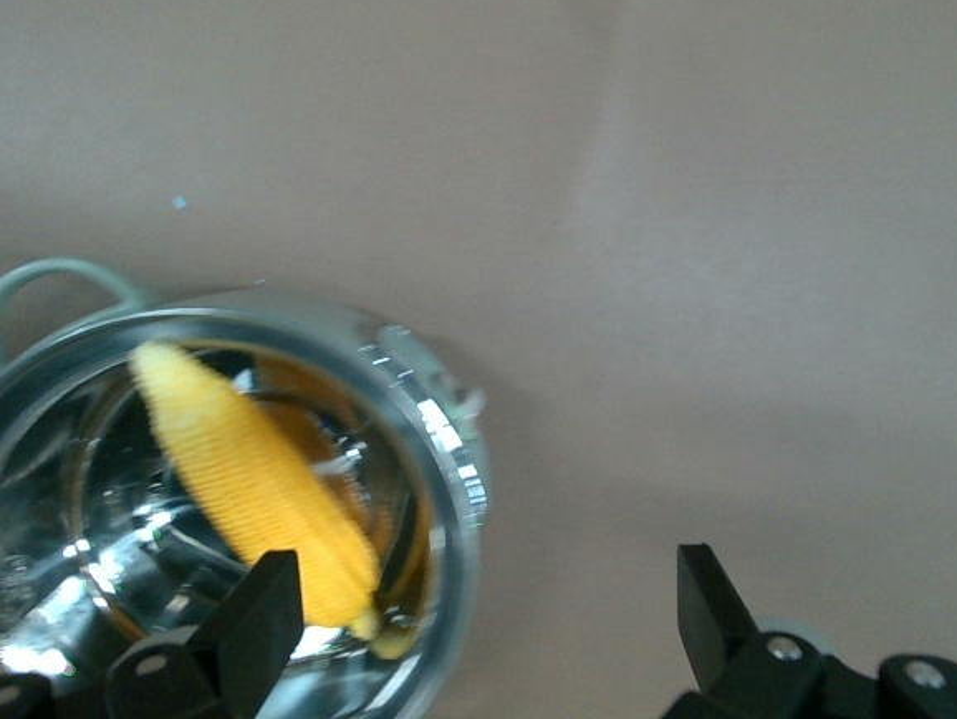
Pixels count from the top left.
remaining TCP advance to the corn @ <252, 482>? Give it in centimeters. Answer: 11.5 centimeters
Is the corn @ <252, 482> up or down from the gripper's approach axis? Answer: Down
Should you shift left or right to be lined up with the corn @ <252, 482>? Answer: Left
